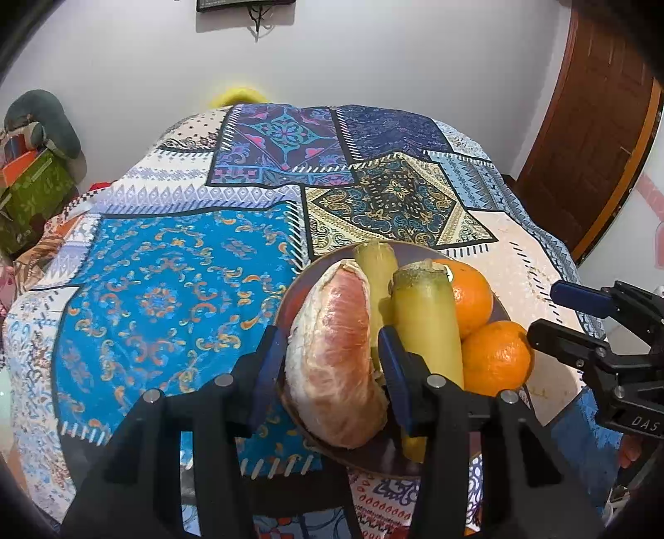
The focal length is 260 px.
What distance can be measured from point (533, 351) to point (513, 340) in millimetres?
22

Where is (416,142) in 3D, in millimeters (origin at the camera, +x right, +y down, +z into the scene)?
(148, -221, 396)

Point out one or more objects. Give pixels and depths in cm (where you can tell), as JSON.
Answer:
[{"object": "wooden door", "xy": [589, 137]}, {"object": "wrapped pink pomelo wedge", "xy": [336, 356], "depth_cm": 11.8}]

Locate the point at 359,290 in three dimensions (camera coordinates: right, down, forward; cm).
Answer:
(1.4, 1.2, 13.5)

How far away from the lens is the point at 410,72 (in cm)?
97.5

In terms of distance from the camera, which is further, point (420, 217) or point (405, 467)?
point (420, 217)

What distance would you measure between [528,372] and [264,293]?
0.195 meters

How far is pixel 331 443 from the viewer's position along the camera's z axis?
11.1 cm

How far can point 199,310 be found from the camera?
6.81 inches

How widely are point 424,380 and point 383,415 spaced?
6.6cm

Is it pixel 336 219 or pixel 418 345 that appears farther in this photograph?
pixel 336 219

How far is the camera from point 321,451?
0.125 meters

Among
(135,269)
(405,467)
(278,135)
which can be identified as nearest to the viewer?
(405,467)

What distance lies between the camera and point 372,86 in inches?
39.99

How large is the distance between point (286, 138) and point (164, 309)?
1.062ft

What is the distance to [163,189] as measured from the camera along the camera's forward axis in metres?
0.261

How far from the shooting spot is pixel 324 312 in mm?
124

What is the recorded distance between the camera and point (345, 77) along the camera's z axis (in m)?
0.955
